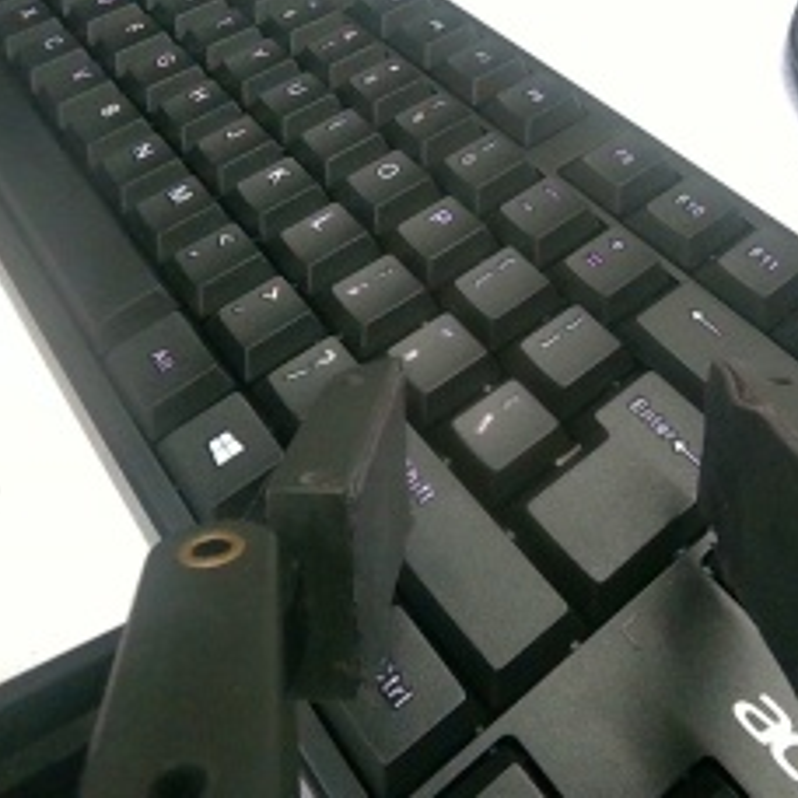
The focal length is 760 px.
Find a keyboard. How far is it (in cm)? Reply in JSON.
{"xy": [292, 183], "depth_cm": 16.1}
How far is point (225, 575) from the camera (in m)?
0.066
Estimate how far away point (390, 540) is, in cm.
8.7
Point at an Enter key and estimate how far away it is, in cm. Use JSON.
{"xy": [610, 519], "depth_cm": 11.6}
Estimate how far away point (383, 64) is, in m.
0.181
